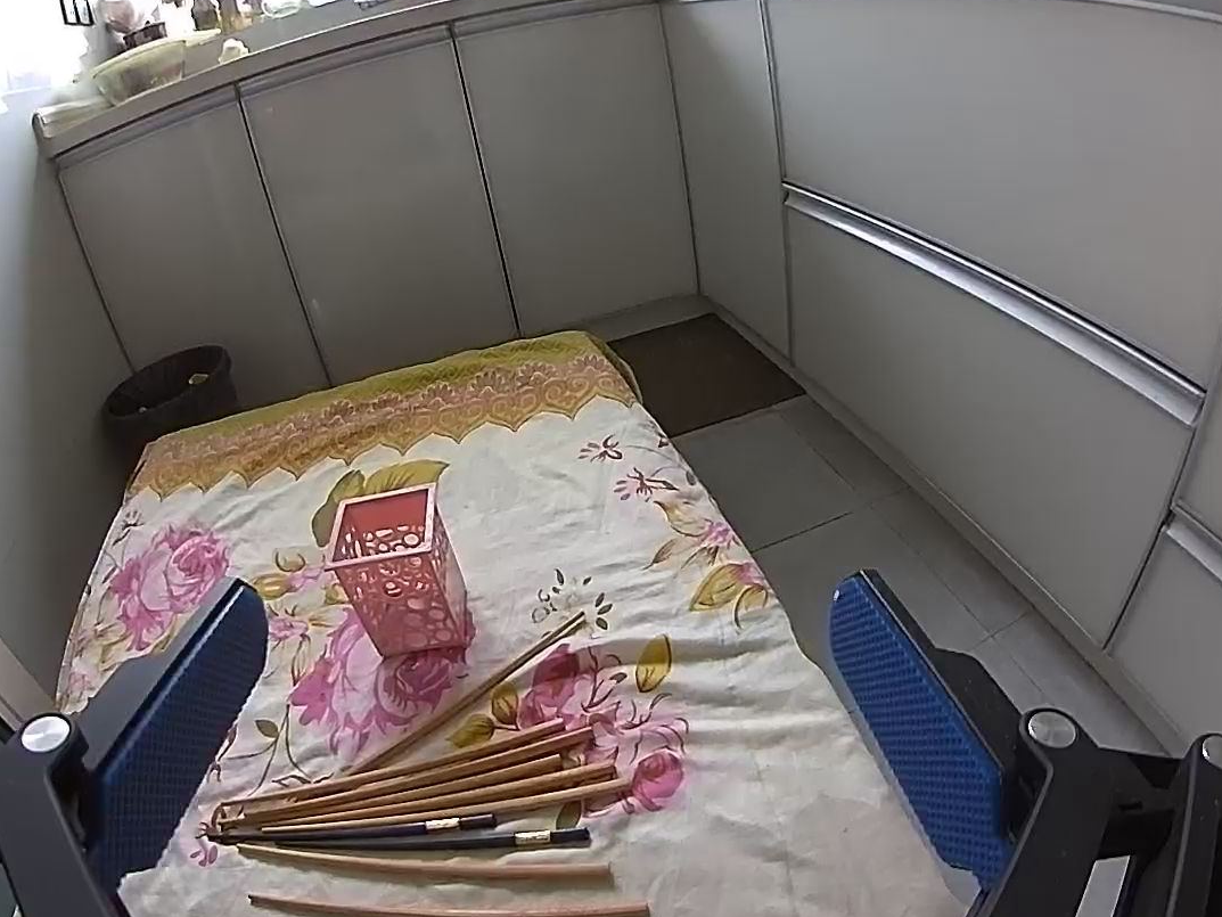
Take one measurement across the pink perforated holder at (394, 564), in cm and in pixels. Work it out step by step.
Real size ≈ 12.1 cm
Opposite edges: (382, 494), (411, 651)
Apparent size = sqrt((411 - 382)^2 + (651 - 494)^2) = 160 px
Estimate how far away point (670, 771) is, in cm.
37.5
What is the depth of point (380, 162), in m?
1.239
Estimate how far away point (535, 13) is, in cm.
117.6
